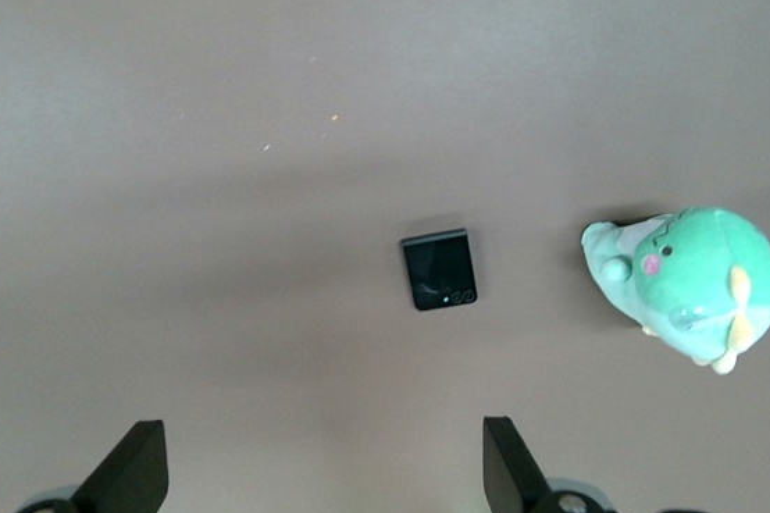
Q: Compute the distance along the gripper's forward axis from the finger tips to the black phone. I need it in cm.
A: 42
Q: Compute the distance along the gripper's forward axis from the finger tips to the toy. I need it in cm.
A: 25
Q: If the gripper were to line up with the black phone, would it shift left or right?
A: right
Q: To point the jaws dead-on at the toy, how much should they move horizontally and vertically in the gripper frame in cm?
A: 27 right / 0 up
